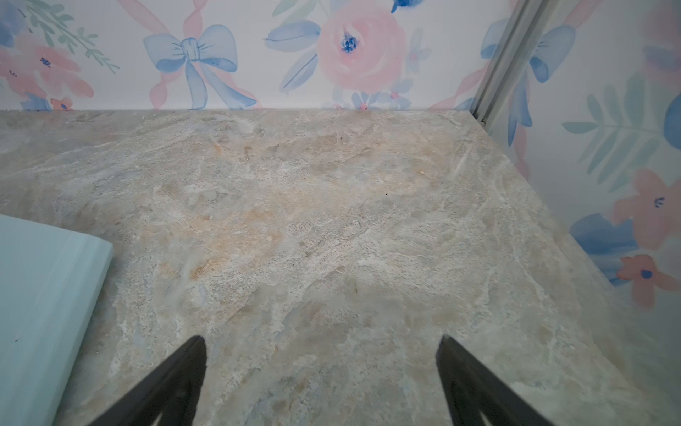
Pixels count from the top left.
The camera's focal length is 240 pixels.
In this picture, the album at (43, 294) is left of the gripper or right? Left
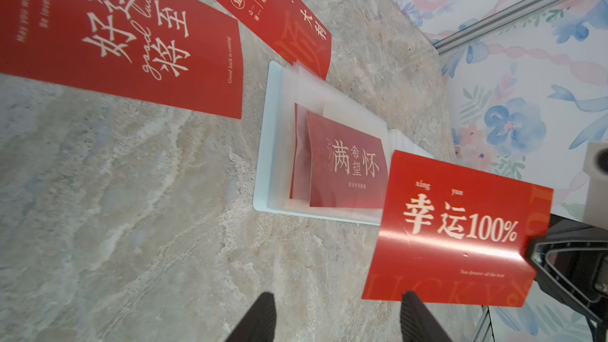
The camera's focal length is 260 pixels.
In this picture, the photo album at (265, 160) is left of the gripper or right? Left
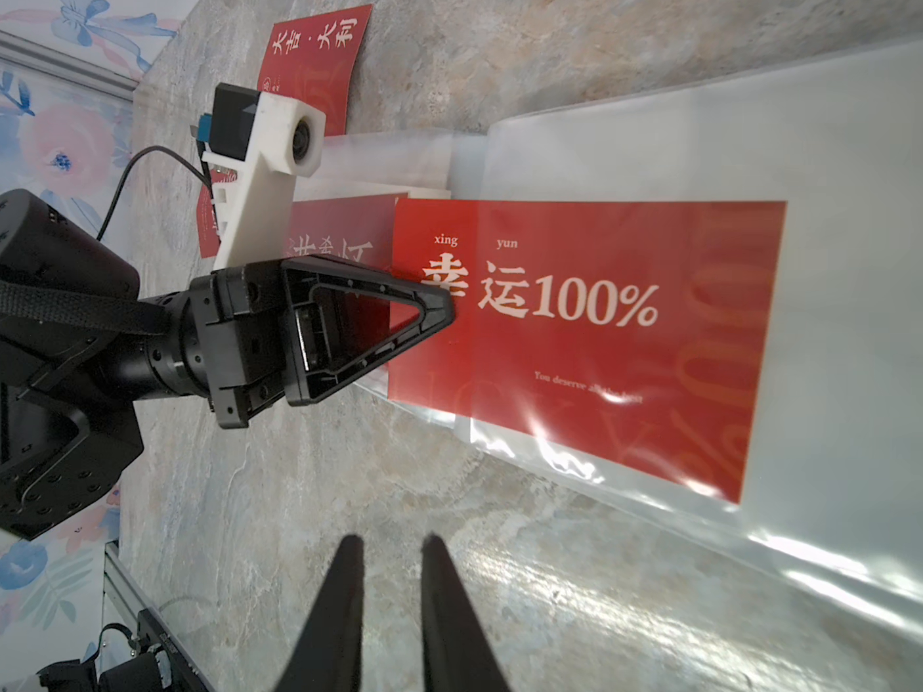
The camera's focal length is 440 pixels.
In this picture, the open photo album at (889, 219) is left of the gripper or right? Right
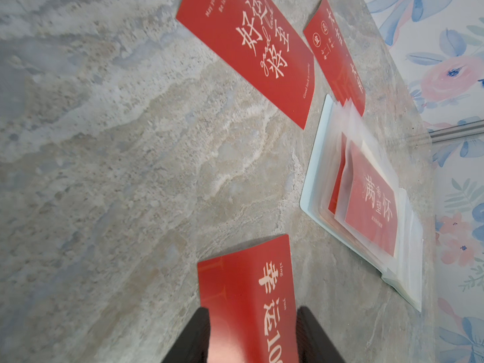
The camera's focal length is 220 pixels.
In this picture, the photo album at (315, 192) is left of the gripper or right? Right
